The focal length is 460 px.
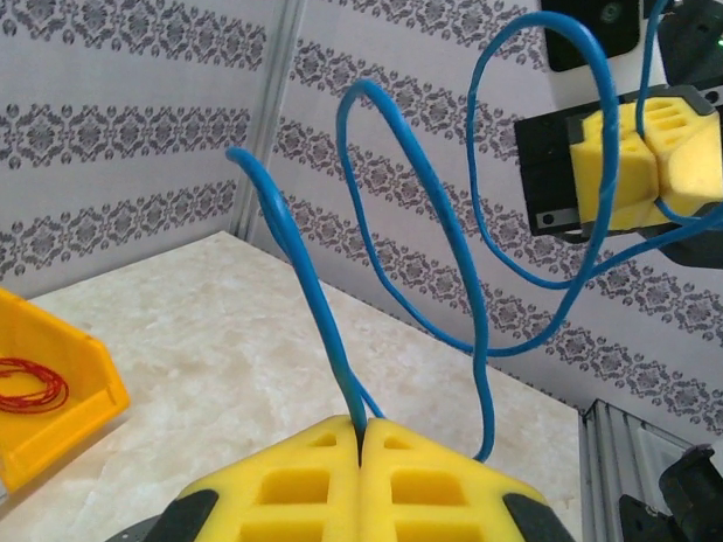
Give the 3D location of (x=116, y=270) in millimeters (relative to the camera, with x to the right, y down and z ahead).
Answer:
(-366, -1, 679)

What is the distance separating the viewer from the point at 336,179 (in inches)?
32.78

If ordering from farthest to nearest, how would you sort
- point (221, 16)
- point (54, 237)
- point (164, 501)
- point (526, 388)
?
point (526, 388), point (221, 16), point (54, 237), point (164, 501)

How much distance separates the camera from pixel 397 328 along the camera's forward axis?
77.6cm

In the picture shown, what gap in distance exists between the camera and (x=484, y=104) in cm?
69.9

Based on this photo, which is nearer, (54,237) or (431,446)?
(431,446)

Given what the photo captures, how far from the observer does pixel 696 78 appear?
27.5 centimetres

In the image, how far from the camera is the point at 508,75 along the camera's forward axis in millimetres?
676

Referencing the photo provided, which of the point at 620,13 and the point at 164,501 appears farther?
the point at 164,501

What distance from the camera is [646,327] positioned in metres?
0.706

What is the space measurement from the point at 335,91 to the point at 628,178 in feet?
2.238

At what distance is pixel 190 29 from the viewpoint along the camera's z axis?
2.035 ft

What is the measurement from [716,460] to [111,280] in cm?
74.3

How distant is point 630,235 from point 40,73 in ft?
2.521

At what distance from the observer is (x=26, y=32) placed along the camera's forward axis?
0.445 m

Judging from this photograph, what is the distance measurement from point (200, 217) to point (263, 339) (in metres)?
0.303

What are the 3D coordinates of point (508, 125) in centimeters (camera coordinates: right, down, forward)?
(22.2, -22.0, 69.7)
